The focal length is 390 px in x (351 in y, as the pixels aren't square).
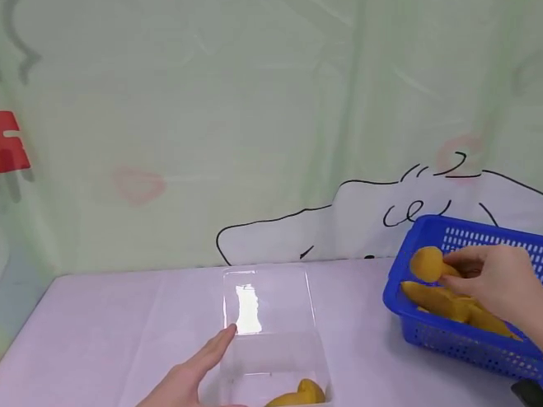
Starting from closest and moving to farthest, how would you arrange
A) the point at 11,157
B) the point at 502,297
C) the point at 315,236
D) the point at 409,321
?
the point at 502,297 → the point at 409,321 → the point at 11,157 → the point at 315,236

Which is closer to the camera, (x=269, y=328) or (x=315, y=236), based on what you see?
(x=269, y=328)

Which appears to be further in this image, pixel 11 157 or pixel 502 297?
pixel 11 157

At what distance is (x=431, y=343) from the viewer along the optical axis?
1.744 ft

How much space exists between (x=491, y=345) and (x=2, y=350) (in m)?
0.660

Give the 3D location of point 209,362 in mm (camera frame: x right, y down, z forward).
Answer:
(-68, 191, 424)

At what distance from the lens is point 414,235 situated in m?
0.638

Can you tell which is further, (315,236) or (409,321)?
(315,236)

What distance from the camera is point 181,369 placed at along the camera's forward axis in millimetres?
405

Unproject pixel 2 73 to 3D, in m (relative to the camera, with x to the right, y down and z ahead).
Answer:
(-0.342, -0.182, 0.494)

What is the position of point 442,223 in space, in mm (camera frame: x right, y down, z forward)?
(293, 38, 683)

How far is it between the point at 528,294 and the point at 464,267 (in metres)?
0.086

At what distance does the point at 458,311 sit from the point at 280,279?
28.4cm

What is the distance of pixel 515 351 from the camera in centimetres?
46.4

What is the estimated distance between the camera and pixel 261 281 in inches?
26.97

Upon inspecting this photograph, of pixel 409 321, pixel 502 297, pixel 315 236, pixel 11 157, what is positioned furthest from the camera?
pixel 315 236

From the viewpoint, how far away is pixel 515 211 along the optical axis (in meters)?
0.725

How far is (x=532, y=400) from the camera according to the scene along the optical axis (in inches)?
15.02

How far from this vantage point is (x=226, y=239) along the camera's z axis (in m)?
0.707

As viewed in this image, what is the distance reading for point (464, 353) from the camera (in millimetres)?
511

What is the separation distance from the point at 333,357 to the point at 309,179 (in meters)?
0.288

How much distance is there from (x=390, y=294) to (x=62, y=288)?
0.559 metres

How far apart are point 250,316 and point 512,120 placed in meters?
0.534
